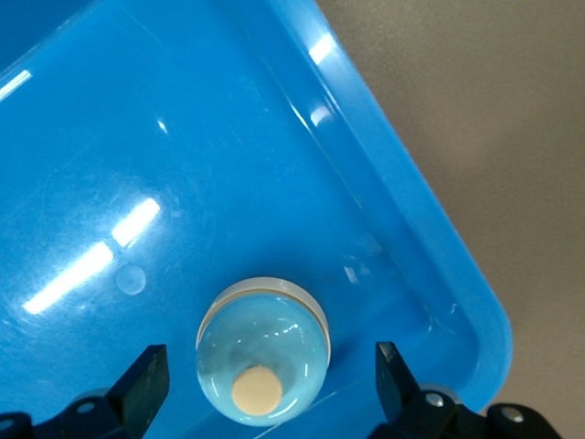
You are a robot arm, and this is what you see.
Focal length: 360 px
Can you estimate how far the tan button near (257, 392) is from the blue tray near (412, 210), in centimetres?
They're about 9.6 cm apart.

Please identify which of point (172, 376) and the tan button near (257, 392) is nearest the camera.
The tan button near (257, 392), by the look of it.

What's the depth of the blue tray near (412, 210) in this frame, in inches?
5.5 in or so.

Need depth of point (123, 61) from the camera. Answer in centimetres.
That's 15.8 cm.

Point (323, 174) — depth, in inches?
6.5 in or so.

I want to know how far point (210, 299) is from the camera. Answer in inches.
Point (210, 299) sits about 7.0 in away.

